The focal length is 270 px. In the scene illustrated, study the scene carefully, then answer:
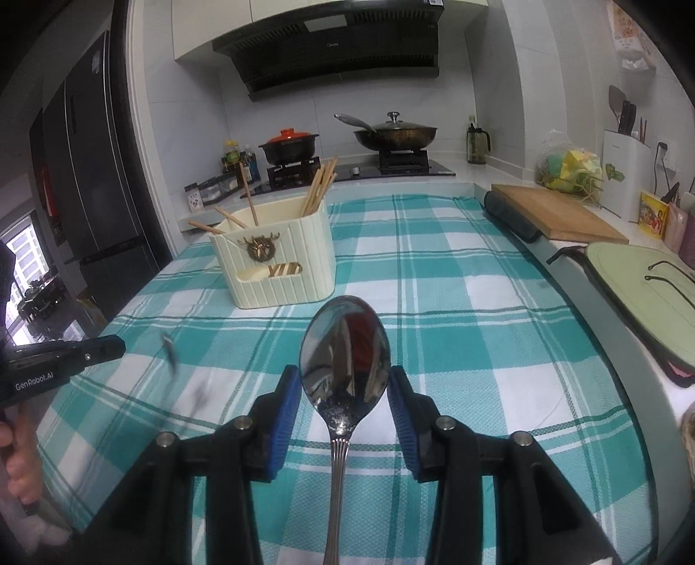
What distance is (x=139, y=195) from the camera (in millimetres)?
717

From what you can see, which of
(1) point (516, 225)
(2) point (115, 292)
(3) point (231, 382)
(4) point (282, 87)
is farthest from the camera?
(2) point (115, 292)

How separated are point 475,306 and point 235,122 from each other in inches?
56.56

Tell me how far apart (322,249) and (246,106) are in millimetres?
1258

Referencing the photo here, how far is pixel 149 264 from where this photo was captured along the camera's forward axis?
0.90m

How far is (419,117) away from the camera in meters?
1.01

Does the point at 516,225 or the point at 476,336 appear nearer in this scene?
the point at 476,336

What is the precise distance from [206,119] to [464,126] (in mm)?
1240

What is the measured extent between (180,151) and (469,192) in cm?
107.5

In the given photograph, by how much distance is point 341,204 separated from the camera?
74.6cm

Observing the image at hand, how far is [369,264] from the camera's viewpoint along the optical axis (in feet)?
1.46

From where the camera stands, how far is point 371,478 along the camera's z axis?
17.6cm

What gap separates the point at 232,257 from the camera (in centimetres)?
34.1

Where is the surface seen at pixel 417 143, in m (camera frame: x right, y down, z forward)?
(0.265, -0.557, 0.801)

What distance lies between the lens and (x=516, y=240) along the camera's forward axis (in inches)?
18.14

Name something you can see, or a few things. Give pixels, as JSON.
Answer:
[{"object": "glossy metal spoon", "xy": [345, 370]}]

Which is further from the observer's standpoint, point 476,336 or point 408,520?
point 476,336

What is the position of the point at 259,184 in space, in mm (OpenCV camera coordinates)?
(-393, -552, 1138)
